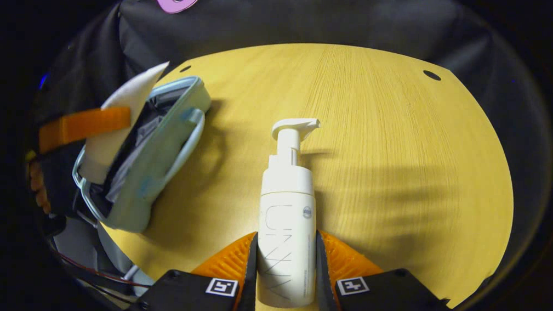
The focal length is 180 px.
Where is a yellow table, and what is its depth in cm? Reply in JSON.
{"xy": [402, 126], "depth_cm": 24.3}
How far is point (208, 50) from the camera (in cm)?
58.4
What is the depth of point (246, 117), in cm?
30.1
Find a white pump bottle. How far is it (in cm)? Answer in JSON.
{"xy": [288, 224], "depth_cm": 11.6}
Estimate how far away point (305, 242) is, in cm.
11.3
